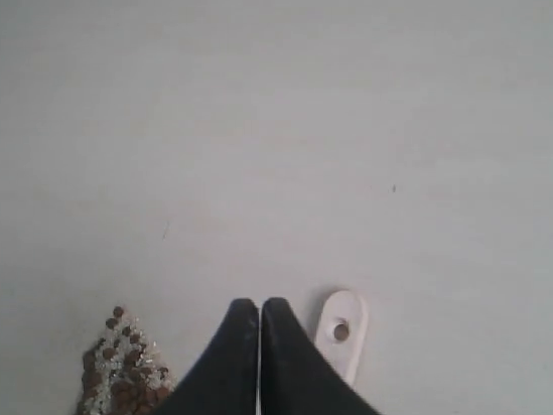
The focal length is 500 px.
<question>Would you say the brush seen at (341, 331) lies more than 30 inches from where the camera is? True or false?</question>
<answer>False.</answer>
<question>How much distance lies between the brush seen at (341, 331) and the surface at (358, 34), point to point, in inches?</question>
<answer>About 9 inches.</answer>
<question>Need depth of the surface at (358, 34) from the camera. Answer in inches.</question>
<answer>About 15 inches.</answer>
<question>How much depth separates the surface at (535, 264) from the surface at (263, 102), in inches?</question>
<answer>About 5 inches.</answer>
